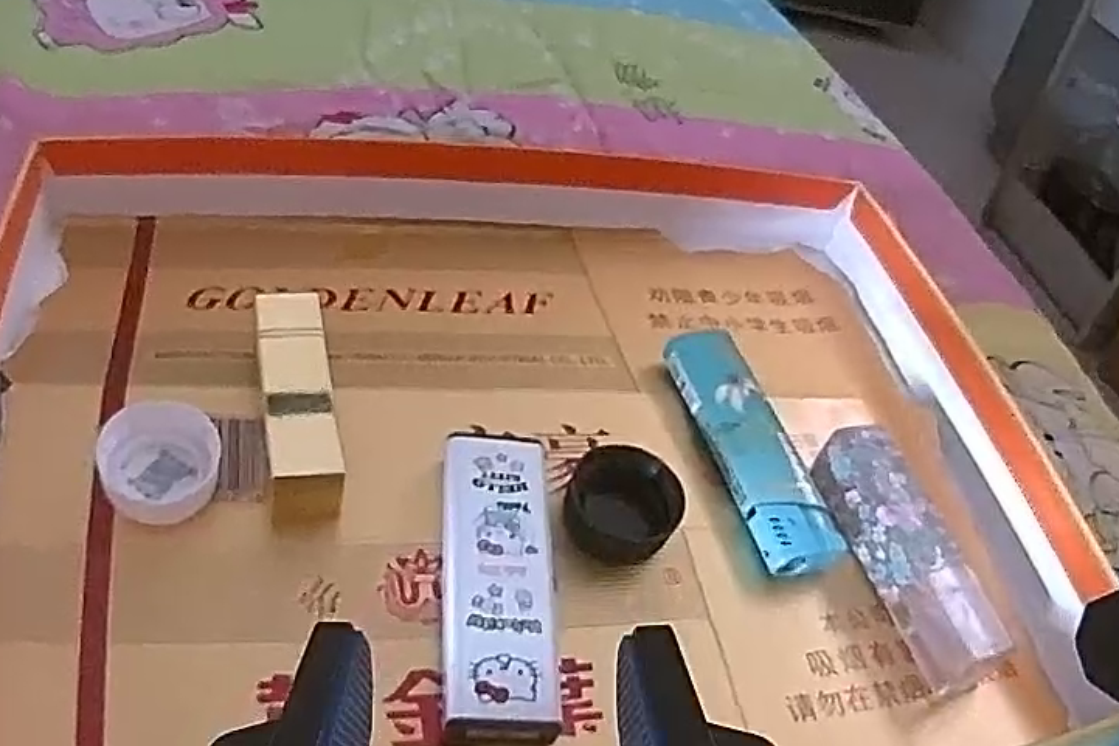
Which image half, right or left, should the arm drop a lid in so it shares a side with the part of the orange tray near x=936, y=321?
Right
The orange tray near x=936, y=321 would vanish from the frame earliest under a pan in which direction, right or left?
Left
